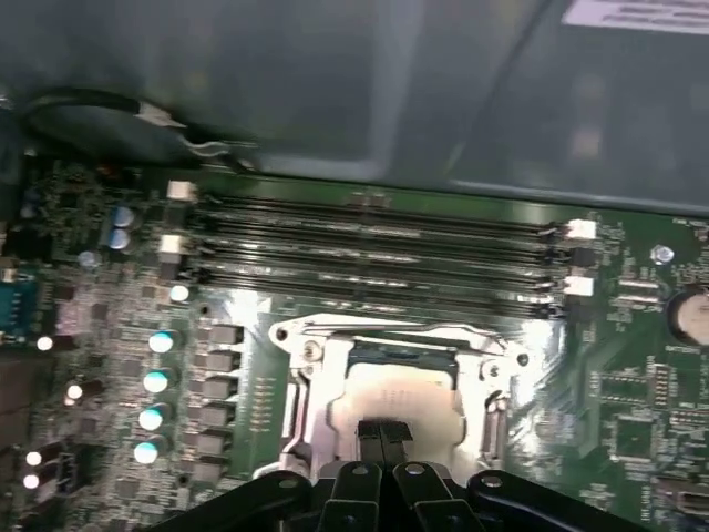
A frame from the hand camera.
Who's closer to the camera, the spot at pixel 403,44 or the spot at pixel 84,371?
the spot at pixel 403,44
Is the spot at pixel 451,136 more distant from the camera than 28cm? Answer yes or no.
no
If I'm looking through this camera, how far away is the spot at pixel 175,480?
17.1cm
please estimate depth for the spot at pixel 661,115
10.4cm
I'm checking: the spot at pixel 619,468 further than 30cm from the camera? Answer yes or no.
no
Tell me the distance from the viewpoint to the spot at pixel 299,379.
16.9cm
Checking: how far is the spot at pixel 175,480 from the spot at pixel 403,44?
17.2cm
